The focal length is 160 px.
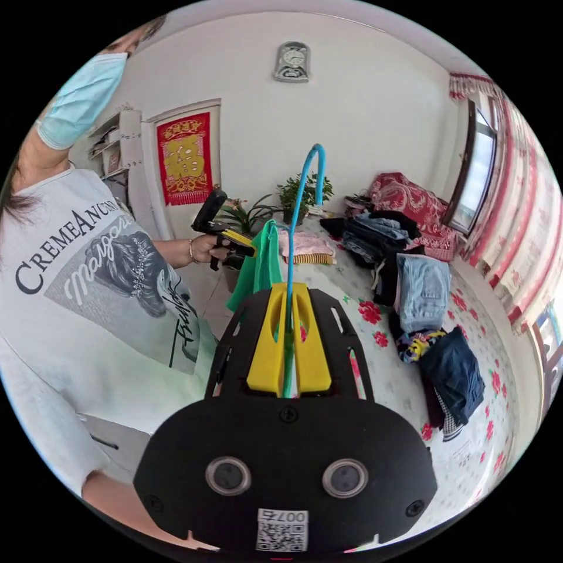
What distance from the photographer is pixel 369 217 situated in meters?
0.872

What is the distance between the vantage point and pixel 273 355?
0.070 metres

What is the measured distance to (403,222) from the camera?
0.732 m

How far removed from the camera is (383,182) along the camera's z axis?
124.9 cm

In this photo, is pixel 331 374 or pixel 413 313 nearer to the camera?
pixel 331 374

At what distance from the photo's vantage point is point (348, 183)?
54.67 inches

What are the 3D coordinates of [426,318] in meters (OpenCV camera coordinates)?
(0.646, 0.143, 0.552)

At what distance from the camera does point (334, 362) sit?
65mm

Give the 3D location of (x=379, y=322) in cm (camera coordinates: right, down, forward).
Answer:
(47.2, 17.3, 68.9)

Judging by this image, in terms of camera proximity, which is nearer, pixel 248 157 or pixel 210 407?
pixel 210 407

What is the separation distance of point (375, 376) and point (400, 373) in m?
0.133

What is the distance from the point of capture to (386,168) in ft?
3.942

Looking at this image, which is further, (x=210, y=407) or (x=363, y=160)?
(x=363, y=160)

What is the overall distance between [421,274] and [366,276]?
41.2cm

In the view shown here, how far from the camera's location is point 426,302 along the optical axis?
1.787ft

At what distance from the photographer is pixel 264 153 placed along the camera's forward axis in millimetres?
1177

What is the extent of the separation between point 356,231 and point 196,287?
1.640 meters

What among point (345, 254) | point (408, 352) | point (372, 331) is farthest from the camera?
point (345, 254)

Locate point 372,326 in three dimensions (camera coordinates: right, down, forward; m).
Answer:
(0.420, 0.184, 0.669)

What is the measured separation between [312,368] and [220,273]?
194.5cm

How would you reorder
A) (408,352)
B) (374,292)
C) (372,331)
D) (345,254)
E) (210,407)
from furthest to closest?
(345,254), (374,292), (372,331), (408,352), (210,407)

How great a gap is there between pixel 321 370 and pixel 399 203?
1586mm

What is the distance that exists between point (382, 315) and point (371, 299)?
0.108 meters
